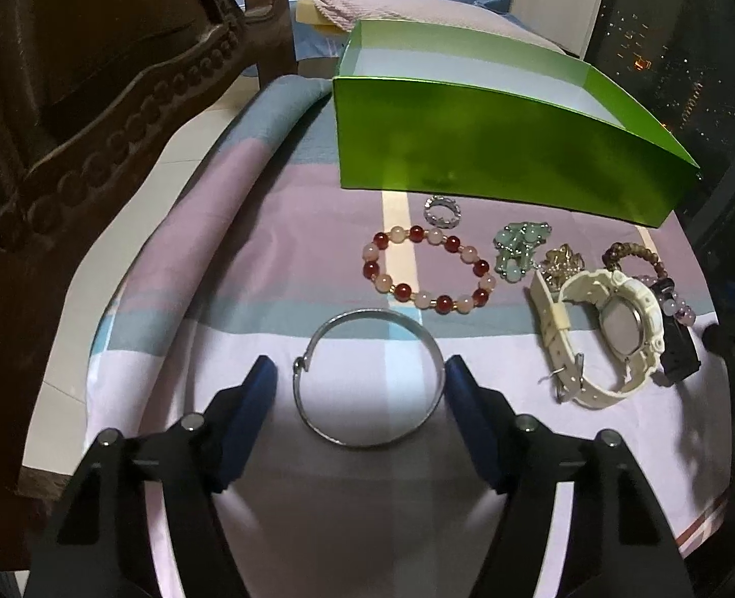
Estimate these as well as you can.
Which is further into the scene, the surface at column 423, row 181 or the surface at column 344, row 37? the surface at column 344, row 37
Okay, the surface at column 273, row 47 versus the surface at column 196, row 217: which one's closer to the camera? the surface at column 196, row 217
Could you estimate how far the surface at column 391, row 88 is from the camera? about 12.3 cm
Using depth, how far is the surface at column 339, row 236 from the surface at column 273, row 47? about 18.1 cm
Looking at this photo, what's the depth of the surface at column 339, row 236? about 16.1 cm
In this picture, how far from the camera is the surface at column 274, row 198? about 17.4 cm
